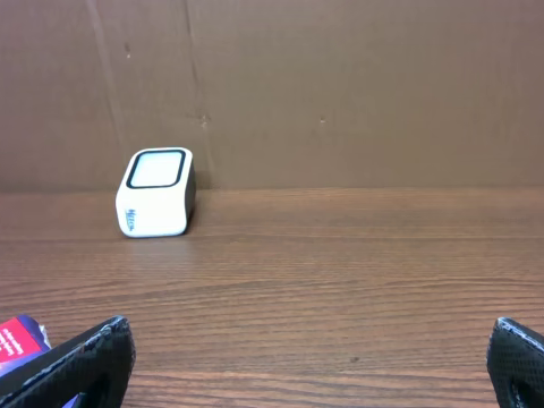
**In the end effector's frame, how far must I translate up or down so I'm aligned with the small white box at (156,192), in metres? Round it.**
Down: 0.12 m.

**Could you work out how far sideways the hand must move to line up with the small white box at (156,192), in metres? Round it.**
Left: 0.20 m.

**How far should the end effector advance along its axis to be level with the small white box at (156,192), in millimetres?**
373 mm.

